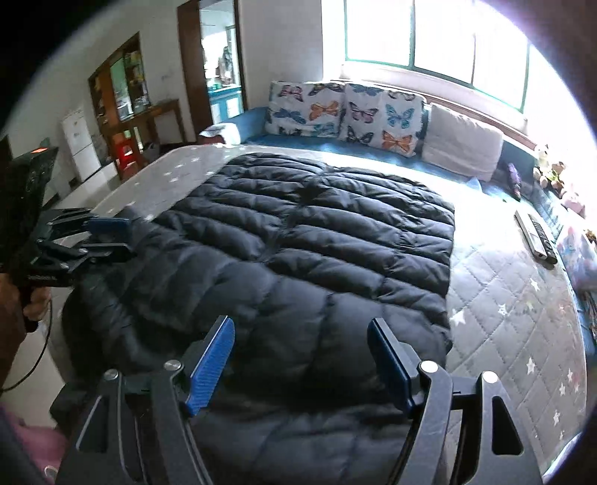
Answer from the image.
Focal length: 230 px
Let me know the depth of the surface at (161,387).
5.7 centimeters
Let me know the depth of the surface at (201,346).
8.6 centimeters
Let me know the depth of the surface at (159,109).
198.3 centimeters
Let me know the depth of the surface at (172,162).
57.9 centimeters
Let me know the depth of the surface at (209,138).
121.0 centimeters
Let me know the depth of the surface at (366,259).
24.1 centimeters
